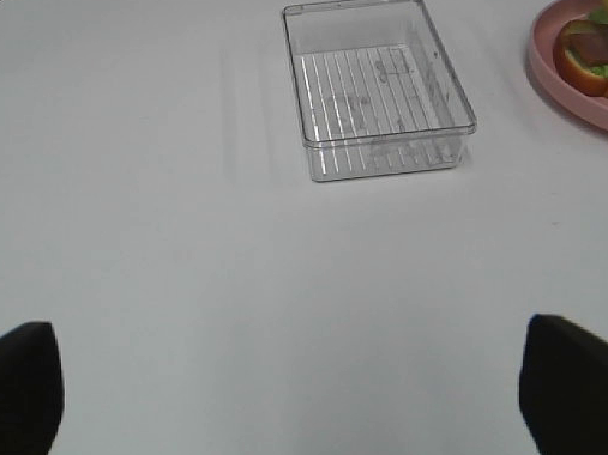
Prompt: Please report how much more distance separates the camera from the spot at <603, 96> than from the spot at <417, 140>. Round it. Don't use digits.
Response: Seven centimetres

Prompt: what is distance of the spot at <250, 298> to the camera
Round it. Don't use digits.
Response: Forty-one centimetres

Prompt: Has the spot at <205, 163> got more than 70 centimetres of space between it and the camera?
Response: Nope

Prompt: Please determine how far apart the spot at <479, 448> and the spot at <205, 163> are. Round it. Don't use digits.
Response: Thirty centimetres

Prompt: Is it the spot at <107, 103> or the spot at <172, 240> that's closer to the camera?
Response: The spot at <172, 240>

Prompt: Compute the depth of the spot at <479, 448> in camera coordinates. Round it. Don't use digits.
Response: Thirty-five centimetres

